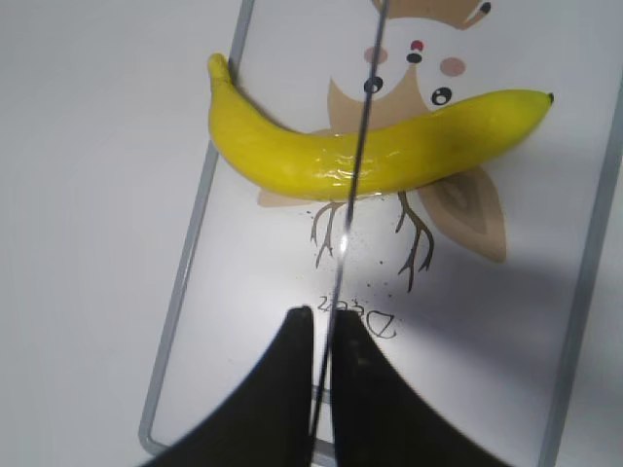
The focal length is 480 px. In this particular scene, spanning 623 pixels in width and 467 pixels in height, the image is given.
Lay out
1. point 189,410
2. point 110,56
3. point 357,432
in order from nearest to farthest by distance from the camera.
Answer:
point 357,432, point 189,410, point 110,56

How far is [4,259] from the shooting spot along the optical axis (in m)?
0.318

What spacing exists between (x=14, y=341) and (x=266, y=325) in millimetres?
174

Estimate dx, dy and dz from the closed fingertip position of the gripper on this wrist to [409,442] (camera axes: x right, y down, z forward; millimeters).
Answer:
(11, -2, -54)

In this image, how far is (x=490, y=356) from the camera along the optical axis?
249 millimetres

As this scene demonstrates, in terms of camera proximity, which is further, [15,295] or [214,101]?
[15,295]

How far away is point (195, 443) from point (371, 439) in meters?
0.025

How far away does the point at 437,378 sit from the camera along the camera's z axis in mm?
254

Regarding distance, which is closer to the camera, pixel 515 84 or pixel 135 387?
pixel 515 84

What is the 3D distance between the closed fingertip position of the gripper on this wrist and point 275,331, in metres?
0.158

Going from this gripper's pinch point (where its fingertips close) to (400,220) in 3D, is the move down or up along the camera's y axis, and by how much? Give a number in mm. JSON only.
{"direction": "up", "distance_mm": 31}

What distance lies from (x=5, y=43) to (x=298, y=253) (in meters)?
0.249

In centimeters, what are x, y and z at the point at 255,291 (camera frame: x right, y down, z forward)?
(-3.4, 4.2, 27.6)

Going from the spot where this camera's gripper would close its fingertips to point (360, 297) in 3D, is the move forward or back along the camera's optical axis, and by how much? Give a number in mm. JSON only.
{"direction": "forward", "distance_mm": 143}

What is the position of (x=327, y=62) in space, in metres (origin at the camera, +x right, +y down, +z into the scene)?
(0.008, -0.088, 0.272)

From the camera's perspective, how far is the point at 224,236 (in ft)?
0.922

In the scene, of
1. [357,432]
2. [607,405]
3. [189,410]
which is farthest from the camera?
[189,410]

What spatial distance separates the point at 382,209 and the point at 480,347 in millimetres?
88

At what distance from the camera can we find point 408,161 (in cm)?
22.6

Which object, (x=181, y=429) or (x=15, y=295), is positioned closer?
(x=181, y=429)

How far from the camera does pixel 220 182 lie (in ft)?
0.929

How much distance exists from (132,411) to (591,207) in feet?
0.932

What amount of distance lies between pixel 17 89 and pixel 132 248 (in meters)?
0.137

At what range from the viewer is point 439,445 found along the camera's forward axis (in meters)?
0.065

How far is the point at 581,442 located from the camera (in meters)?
0.245

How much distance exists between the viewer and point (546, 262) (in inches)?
9.69

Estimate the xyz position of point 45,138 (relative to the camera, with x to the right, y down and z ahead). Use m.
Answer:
(-0.176, -0.052, 0.315)
